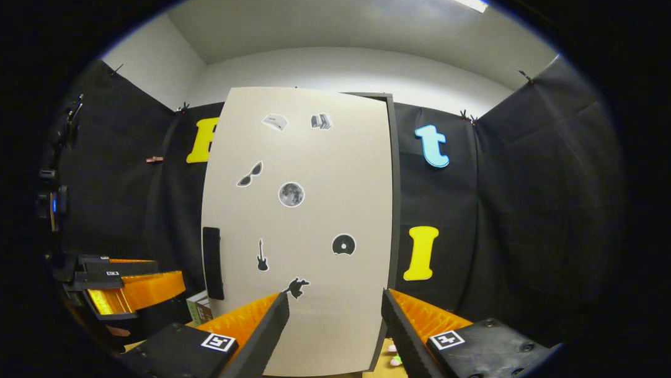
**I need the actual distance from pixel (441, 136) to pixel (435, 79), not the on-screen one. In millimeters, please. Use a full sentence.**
Going straight from pixel (441, 136) to pixel (435, 79) covers 706 millimetres.

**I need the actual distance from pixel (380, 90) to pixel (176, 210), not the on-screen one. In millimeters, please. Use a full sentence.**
Going straight from pixel (380, 90) to pixel (176, 210) covers 1313 millimetres.

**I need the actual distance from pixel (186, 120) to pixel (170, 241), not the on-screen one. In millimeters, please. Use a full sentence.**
Going straight from pixel (186, 120) to pixel (170, 241) covers 675 millimetres.

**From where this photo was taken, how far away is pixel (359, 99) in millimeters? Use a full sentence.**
From the lens, pixel (359, 99) is about 373 millimetres away.

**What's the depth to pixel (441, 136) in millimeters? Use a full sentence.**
Relative to the camera, pixel (441, 136) sits at a depth of 864 millimetres.

